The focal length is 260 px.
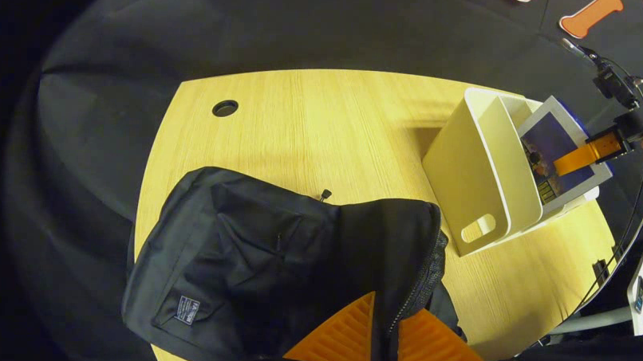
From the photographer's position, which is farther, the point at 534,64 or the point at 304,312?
the point at 534,64

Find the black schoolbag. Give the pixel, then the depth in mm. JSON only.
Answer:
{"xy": [257, 266], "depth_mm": 296}

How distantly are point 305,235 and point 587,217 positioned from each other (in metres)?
0.804

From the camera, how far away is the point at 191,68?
485mm

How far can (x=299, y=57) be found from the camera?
536 mm

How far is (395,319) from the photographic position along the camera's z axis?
99 millimetres

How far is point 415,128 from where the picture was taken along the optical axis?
0.514 m

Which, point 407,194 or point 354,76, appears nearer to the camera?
point 407,194

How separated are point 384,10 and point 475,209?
0.475 metres

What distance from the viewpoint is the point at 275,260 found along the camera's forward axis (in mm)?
297

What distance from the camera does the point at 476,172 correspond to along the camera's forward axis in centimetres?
31.0

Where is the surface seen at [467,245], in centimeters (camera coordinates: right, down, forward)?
(22.9, 11.7, 34.7)

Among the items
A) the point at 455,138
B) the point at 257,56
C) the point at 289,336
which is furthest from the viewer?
the point at 257,56

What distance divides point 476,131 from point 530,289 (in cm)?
38.1

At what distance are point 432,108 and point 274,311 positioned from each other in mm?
578

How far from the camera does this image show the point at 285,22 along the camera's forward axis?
0.427 meters

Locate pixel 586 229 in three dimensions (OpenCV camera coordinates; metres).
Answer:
(0.739, 0.145, 0.415)

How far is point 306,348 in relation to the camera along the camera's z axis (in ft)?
0.264

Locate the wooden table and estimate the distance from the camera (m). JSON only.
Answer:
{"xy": [321, 123], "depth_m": 0.496}
